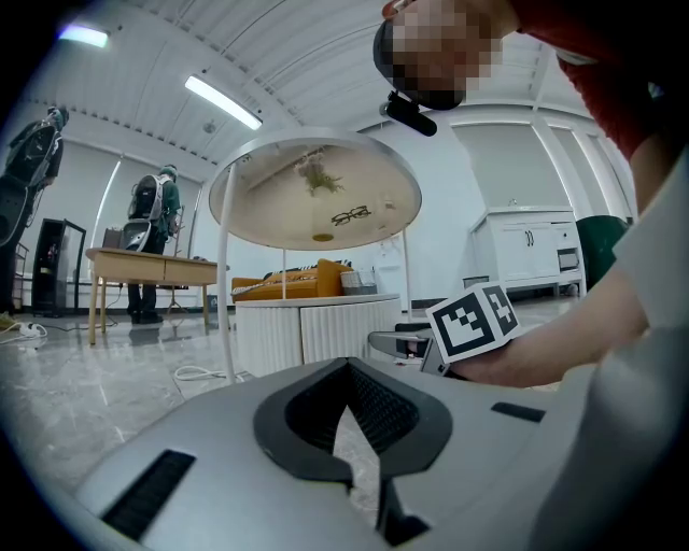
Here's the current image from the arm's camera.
viewer distance to the spot at pixel (x=251, y=138) (meters): 2.12
depth reading for the spot at pixel (x=266, y=272) (meters): 2.77
the spot at pixel (x=404, y=238) depth from viewpoint (meters): 0.53
3D dist the spot at pixel (x=348, y=213) to the spot at pixel (x=251, y=138) (meters): 3.24
camera range gap the spot at pixel (x=440, y=161) over the spot at pixel (x=348, y=213) (meters): 1.14
range to the spot at pixel (x=385, y=143) (meters): 1.95
the spot at pixel (x=449, y=192) depth estimate (meters): 1.57
